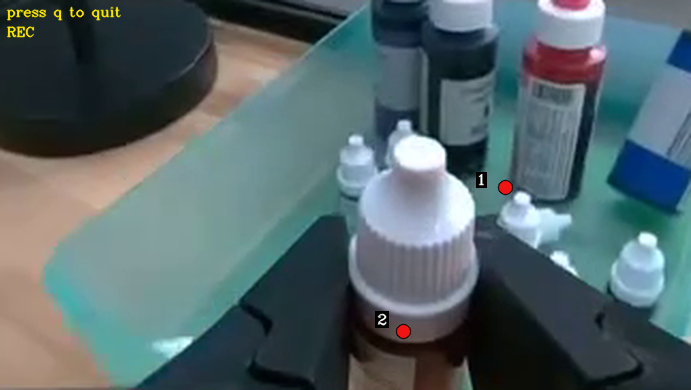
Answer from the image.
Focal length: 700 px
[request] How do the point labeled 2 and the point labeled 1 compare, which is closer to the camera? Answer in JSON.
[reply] {"answer": "point labeled 2"}
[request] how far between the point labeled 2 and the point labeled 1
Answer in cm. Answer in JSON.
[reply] {"answer_cm": 26.9}
